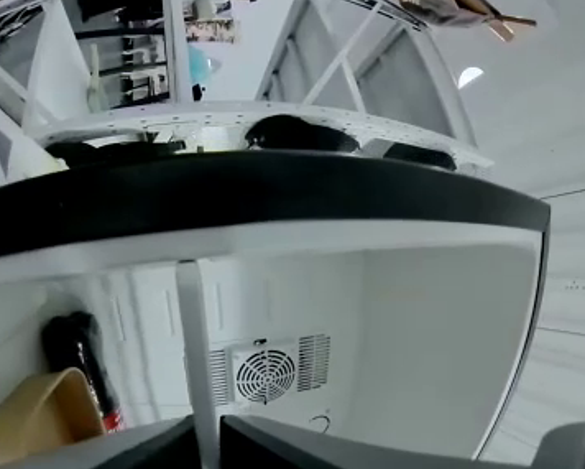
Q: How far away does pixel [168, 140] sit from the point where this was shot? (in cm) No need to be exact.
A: 48
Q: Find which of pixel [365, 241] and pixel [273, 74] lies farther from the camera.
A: pixel [273, 74]
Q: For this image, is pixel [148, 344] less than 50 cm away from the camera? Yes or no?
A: yes
